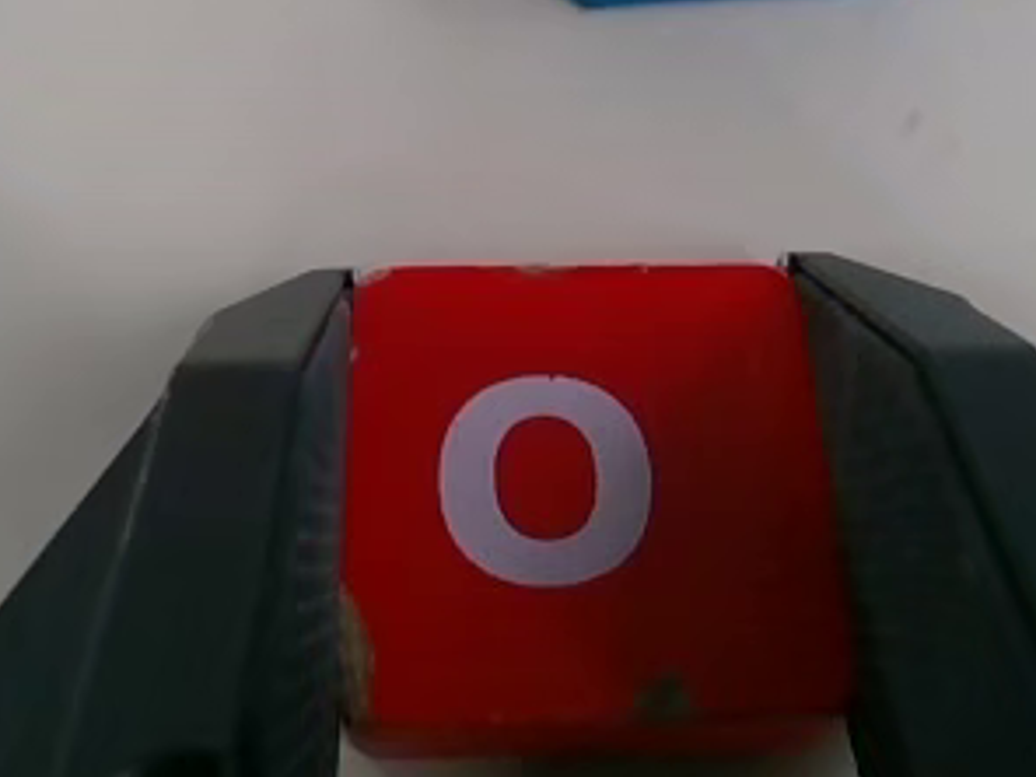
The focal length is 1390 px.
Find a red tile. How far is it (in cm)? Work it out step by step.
Position in the image: (586, 516)
Opposite edges: (588, 270), (599, 745)
Span in pixels = √((599 − 588)² + (745 − 270)²) = 475 px
Real span ≈ 3.2 cm
Depth = focal length × real span / span in pixels = 1390 × 3.2 / 475 = 9.4 cm
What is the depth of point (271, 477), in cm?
7.0
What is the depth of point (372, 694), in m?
0.08
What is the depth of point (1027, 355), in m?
0.08
